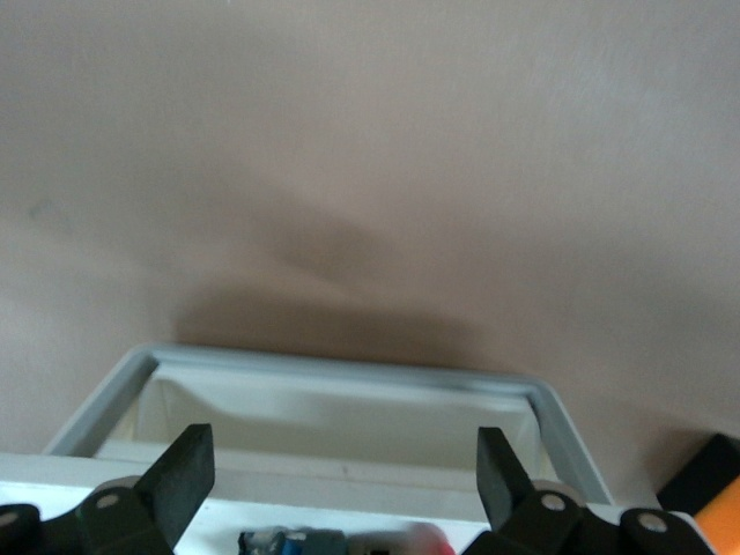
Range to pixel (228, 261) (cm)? 28.4 cm.
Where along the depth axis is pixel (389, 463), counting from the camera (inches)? 12.8 in.
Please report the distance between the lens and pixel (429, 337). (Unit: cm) 30.1 cm.
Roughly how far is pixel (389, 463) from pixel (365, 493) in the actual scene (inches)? 5.8 in.
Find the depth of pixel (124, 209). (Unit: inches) 10.7 in.
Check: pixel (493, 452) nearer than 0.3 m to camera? Yep.
